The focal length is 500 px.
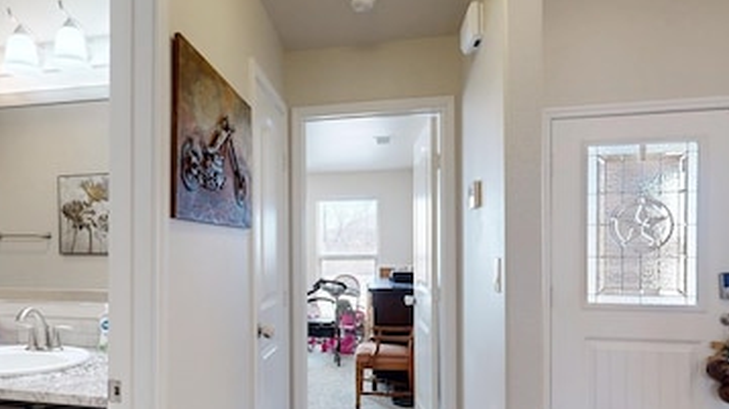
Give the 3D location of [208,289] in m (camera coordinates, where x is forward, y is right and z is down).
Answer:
(1.55, -0.52, 0.28)

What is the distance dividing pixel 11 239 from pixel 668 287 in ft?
10.7

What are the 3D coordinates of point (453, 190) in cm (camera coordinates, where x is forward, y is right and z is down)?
(282, 44, -6)

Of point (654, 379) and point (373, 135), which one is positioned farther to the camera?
point (373, 135)

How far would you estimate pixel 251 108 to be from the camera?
2104mm

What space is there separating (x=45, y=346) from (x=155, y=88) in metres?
1.22

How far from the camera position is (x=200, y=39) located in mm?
1564

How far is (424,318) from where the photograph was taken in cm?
319

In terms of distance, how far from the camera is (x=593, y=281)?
9.65 ft

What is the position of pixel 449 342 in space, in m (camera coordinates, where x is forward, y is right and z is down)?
(2.76, 0.43, 0.76)

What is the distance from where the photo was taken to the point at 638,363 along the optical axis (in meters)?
2.87

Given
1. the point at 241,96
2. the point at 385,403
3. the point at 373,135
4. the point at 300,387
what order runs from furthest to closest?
the point at 373,135, the point at 385,403, the point at 300,387, the point at 241,96

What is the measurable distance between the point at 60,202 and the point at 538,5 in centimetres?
196

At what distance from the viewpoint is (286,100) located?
9.50 ft

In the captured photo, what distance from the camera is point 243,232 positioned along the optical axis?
1.98 meters

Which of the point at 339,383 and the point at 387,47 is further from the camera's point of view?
the point at 339,383

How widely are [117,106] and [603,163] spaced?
8.50 ft

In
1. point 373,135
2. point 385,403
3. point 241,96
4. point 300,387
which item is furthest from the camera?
point 373,135

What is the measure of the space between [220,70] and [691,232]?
2.56m

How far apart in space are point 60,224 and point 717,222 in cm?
320

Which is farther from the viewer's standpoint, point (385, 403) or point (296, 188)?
point (385, 403)

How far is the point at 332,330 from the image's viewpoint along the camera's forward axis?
6054 millimetres

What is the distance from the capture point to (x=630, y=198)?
2980 millimetres
